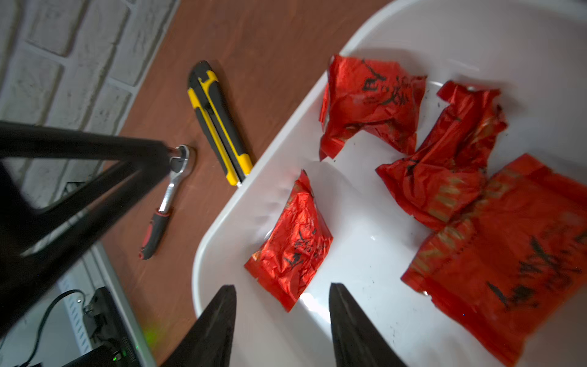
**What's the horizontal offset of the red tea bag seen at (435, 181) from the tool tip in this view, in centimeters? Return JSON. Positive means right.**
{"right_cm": 9.3}

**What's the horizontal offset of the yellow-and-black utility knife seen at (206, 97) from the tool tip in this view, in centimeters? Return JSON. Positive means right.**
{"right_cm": -9.1}

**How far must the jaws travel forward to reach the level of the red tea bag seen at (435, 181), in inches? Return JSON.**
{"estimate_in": 2.1}

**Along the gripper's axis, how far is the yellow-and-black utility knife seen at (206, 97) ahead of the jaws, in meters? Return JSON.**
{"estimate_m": 0.187}

